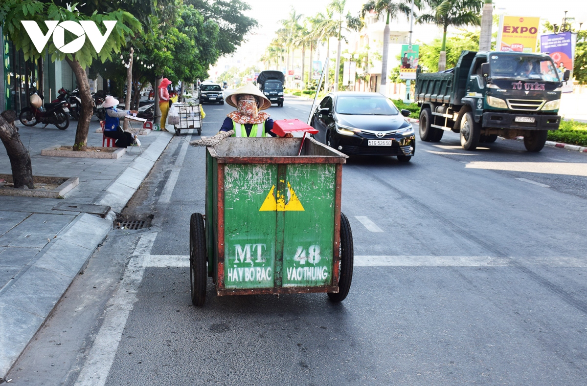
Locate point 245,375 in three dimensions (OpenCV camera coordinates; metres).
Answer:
(-0.29, 1.11, 3.55)

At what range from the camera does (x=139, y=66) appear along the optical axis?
70.5ft

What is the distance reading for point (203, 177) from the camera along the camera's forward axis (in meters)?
11.2

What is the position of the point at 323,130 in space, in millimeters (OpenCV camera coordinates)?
(716, -1496, 13938)

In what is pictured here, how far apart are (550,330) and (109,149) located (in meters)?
10.7

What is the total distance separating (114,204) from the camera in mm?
8172

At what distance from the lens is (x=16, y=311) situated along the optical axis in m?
4.23

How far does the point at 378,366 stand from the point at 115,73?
68.1ft

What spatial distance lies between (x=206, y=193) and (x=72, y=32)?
3.80m

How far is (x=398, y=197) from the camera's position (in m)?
9.36

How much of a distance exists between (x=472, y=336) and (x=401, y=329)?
1.64 feet

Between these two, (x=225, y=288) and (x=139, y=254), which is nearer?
(x=225, y=288)

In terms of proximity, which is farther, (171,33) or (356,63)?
(356,63)

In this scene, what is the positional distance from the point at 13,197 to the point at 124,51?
11.4 metres

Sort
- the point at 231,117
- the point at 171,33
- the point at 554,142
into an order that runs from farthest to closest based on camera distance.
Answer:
the point at 171,33 > the point at 554,142 > the point at 231,117

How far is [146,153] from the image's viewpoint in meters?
13.6

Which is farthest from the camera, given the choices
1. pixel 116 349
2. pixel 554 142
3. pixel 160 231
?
pixel 554 142

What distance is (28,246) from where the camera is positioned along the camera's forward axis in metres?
5.65

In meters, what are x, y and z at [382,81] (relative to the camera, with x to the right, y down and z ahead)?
(6.79, -8.55, 44.78)

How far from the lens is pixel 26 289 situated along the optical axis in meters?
4.63

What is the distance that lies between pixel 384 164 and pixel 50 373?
10159 mm

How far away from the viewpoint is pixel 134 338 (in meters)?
4.04

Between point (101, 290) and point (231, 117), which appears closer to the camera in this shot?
point (101, 290)
